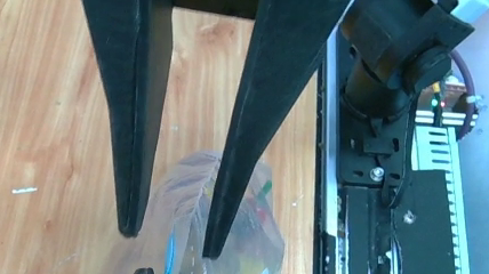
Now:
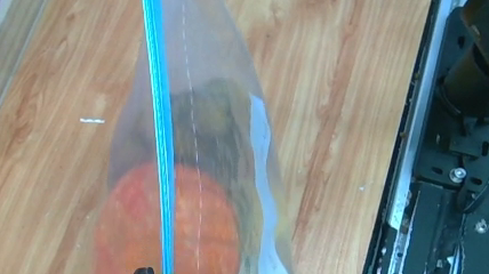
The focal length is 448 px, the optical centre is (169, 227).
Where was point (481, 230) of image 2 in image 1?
[409, 220]
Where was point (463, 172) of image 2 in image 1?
[381, 171]
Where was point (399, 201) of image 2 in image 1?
[331, 208]
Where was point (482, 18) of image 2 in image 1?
[360, 35]
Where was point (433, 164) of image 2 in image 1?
[354, 168]
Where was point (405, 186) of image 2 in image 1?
[333, 193]
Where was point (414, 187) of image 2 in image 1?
[341, 193]
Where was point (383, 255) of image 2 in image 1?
[327, 263]
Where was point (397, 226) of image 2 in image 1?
[334, 233]
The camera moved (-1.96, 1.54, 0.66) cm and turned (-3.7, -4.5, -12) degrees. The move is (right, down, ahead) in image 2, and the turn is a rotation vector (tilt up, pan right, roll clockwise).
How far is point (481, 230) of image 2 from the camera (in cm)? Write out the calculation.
In image 1: (409, 220)
Lens distortion: too large to triangulate
Depth by eye: about 39.5 cm
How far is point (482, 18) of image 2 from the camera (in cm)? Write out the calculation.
In image 1: (360, 35)
Lens distortion: too large to triangulate
Depth by eye: about 33.1 cm
